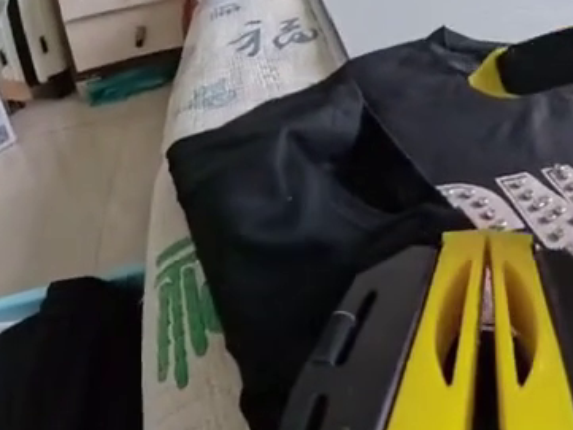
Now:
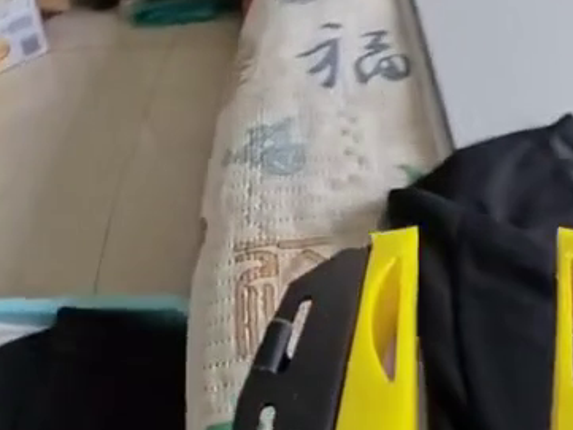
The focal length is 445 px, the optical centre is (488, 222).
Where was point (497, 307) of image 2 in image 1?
[387, 129]
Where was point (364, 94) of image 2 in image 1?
[284, 53]
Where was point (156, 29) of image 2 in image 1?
[112, 105]
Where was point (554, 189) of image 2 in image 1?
[436, 70]
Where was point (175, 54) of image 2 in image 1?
[134, 120]
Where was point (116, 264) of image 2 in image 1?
hidden
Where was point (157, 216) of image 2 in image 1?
[138, 251]
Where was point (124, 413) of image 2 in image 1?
[109, 346]
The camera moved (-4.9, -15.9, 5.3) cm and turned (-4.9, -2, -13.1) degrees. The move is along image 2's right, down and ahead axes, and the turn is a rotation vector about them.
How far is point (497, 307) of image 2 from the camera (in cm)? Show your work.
Match in image 1: (387, 129)
Lens distortion: small
With the camera's turn undone = (387, 129) rotated by (4.9, 2, 13.1) degrees = (429, 70)
Parallax in y = 70 - 307 = -237 px
Pixels from centre = 70 - 222 = -152 px
Depth = (focal length · move down - pixels from centre · move ahead) / parallax = (445 · (-15.9) - (-152) · 5.3) / (-237) = (-7075.5 - (-805.6)) / (-237) = -6269.9 / (-237) = 26.5 cm
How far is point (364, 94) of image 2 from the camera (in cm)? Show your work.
Match in image 1: (284, 53)
Lens distortion: too large to triangulate
Depth ≈ 38.8 cm
